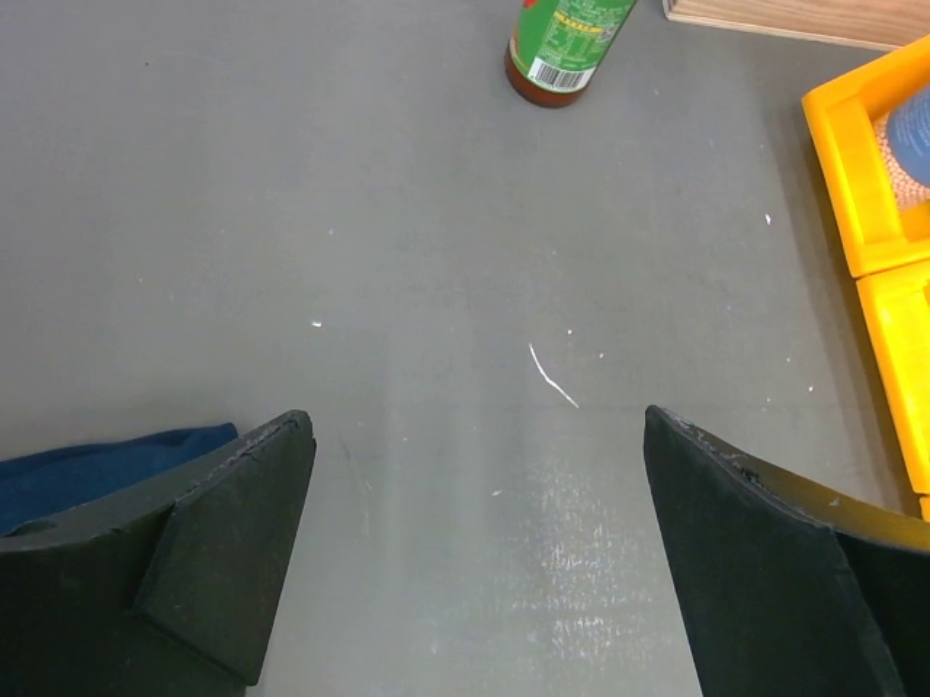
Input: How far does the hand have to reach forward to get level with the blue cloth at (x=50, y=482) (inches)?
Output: around 0.6in
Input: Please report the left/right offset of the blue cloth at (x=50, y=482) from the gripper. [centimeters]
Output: left 16.3cm
